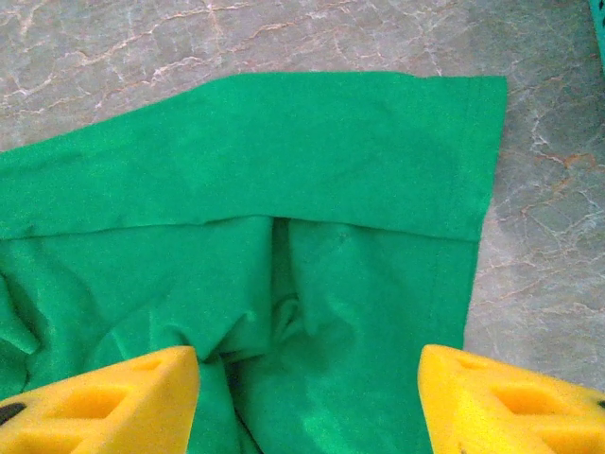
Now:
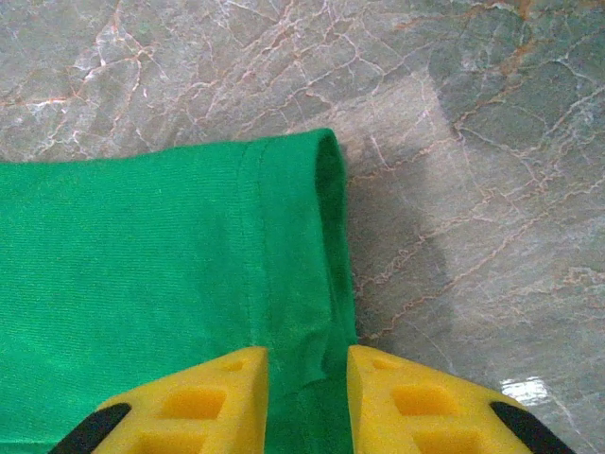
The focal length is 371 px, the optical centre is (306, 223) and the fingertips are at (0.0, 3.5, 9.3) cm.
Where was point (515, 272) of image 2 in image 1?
[543, 298]
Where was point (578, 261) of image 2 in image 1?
[579, 299]
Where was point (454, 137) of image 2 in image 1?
[520, 216]
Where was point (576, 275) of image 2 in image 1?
[577, 308]
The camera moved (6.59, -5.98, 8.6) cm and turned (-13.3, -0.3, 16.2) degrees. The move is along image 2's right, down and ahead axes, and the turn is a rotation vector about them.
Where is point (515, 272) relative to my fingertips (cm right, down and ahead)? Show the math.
Same point in image 1: (543, 298)
Lens distortion: small
With the camera's turn undone = (543, 298) rotated by (13.3, 0.3, -16.2) degrees = (545, 143)
Disparity in y = 143 - 272 = -129 px
Pixels from centre = 143 - 223 = -80 px
Depth = (focal length * move down - pixels from centre * move ahead) / disparity = (371 * (-5.98) - (-80) * 8.6) / (-129) = (-2218.58 - (-688)) / (-129) = -1530.58 / (-129) = 11.9 cm
Right of the camera = (x - centre x) * depth / focal length = (515 - 306) * 11.9 / 371 = 6.7 cm
Down from the camera = (y - centre y) * depth / focal length = (272 - 223) * 11.9 / 371 = 1.6 cm
Offset = (right, down, depth) - fingertips = (6.7, 1.6, 11.9) - (0.0, 3.5, 9.3) = (6.7, -1.9, 2.6) cm
If I closed now, would that point be between the fingertips? no
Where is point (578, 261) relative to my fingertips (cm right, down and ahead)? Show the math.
Same point in image 1: (579, 299)
Lens distortion: small
With the camera's turn undone = (579, 299) rotated by (13.3, 0.3, -16.2) degrees = (581, 133)
Disparity in y = 133 - 261 = -128 px
Pixels from centre = 133 - 223 = -90 px
Depth = (focal length * move down - pixels from centre * move ahead) / disparity = (371 * (-5.98) - (-90) * 8.6) / (-128) = (-2218.58 - (-774)) / (-128) = -1444.58 / (-128) = 11.3 cm
Right of the camera = (x - centre x) * depth / focal length = (578 - 306) * 11.3 / 371 = 8.3 cm
Down from the camera = (y - centre y) * depth / focal length = (261 - 223) * 11.3 / 371 = 1.2 cm
Offset = (right, down, depth) - fingertips = (8.3, 1.2, 11.3) - (0.0, 3.5, 9.3) = (8.3, -2.3, 2.0) cm
If I closed now, would that point be between the fingertips? no
